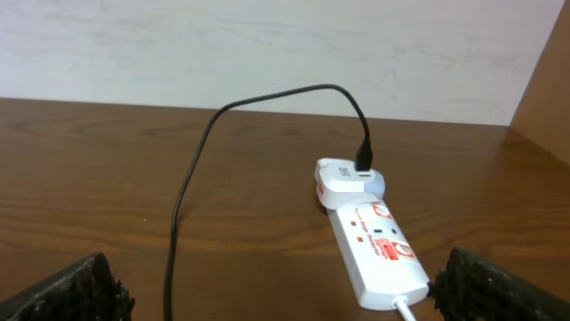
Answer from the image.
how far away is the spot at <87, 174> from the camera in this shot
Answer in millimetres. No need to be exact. 394 mm
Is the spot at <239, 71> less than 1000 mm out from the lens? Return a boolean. True
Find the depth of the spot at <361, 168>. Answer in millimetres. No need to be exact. 362 mm
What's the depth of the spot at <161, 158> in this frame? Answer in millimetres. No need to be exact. 440 mm
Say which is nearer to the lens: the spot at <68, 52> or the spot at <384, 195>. The spot at <384, 195>
